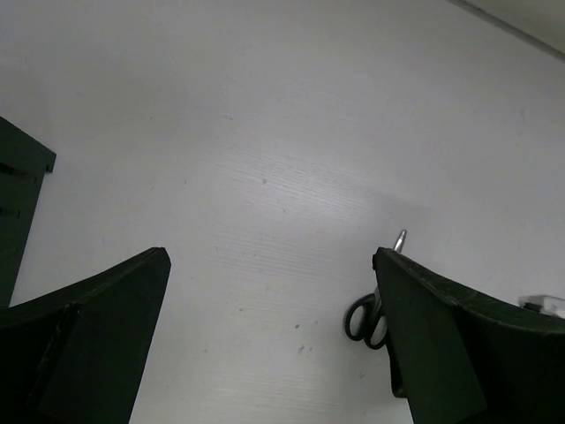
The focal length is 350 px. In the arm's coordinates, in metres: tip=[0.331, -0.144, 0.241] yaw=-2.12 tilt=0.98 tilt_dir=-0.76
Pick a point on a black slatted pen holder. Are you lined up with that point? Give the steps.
Black slatted pen holder: at (18, 194)
Where the gripper would land, going straight down: (215, 244)
Offset right in the image ≈ -0.164 m
Offset up in the image ≈ 0.044 m
Image right, in the arm's axes = (cos(yaw), sin(yaw)) = (cos(-2.12), sin(-2.12)) = (-0.522, -0.853)
Image up, in the arm's axes = (-sin(yaw), cos(yaw)) = (0.853, -0.522)
Move = offset right × image right + offset up × image up = -0.164 × (-0.522, -0.853) + 0.044 × (0.853, -0.522) = (0.123, 0.117) m
Goal = tip + move = (0.331, -0.144) + (0.123, 0.117) = (0.454, -0.027) m
Length of the move = √(0.123² + 0.117²) = 0.170 m
Lined up (within 0.02 m)? 0.170 ≥ 0.02, so no
